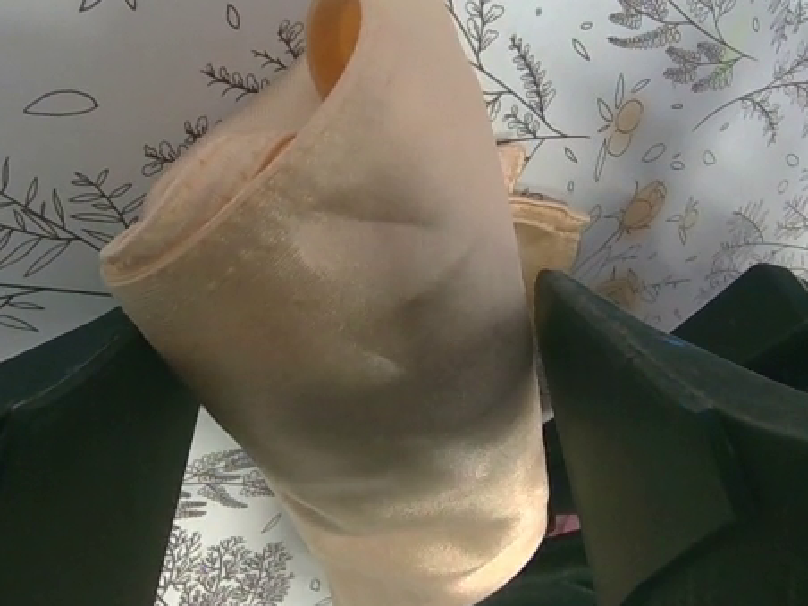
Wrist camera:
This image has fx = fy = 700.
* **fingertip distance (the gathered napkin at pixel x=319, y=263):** 0.046 m.
